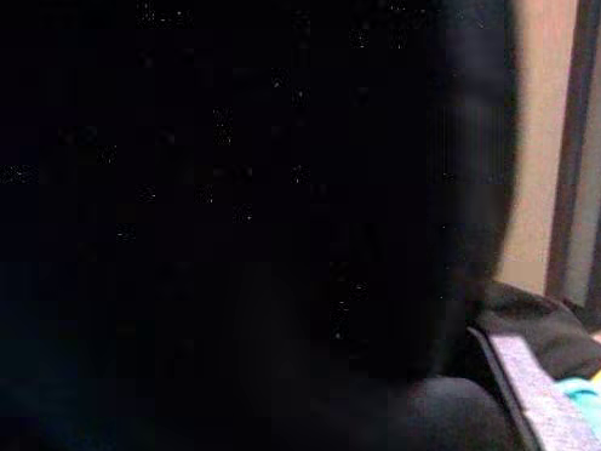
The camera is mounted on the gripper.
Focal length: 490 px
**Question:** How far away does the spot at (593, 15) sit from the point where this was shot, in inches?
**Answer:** Roughly 29.9 inches.

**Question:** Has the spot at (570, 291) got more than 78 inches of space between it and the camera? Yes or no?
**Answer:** No.

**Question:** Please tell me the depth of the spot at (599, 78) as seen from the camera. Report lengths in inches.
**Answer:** Roughly 31.1 inches.

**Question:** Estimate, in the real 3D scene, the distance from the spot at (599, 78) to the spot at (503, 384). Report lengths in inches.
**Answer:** Roughly 33.9 inches.

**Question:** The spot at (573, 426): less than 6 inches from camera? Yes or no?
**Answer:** Yes.

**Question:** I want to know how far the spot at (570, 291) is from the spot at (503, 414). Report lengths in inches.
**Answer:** Roughly 39.6 inches.

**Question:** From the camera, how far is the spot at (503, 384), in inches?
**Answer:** Roughly 3.3 inches.

